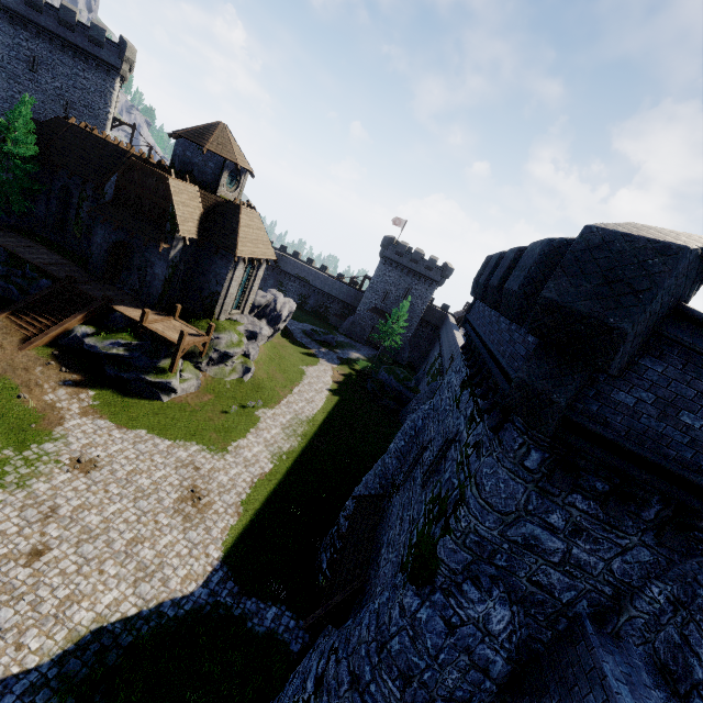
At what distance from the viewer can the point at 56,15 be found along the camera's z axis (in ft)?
117

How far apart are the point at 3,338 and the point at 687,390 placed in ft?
93.4

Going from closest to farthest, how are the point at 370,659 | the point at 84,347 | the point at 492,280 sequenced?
the point at 370,659 → the point at 492,280 → the point at 84,347

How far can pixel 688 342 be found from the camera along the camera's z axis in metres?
4.91

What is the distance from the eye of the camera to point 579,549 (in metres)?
6.50

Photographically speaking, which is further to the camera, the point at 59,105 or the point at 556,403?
the point at 59,105

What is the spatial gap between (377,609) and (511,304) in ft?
26.0

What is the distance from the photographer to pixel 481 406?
847cm

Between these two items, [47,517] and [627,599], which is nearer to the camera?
[627,599]

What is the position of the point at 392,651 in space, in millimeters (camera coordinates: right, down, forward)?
(852, 6217, 7273)

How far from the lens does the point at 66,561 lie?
1310 centimetres

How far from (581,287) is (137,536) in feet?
59.8

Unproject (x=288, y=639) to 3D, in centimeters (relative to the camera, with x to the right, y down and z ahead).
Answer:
(-257, 1172, 1428)

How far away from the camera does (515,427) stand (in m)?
6.65

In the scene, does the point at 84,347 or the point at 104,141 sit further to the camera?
the point at 104,141

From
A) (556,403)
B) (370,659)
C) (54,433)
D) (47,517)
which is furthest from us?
(54,433)

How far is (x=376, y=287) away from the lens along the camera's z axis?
57.0m

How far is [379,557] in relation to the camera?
11320mm

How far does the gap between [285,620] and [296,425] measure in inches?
560

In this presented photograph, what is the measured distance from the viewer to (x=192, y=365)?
84.8 ft

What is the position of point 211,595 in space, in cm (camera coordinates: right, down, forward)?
(-576, 1005, 1445)

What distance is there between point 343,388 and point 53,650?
96.7 ft

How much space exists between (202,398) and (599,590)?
2429 cm
